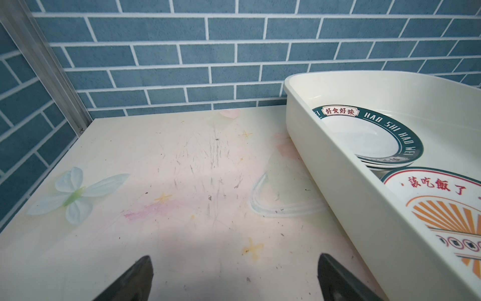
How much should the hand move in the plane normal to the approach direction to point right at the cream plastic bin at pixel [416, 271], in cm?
Move 12.5 cm to the right and 2.3 cm down.
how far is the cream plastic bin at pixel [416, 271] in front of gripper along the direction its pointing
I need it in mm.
9 mm from the fingertips.
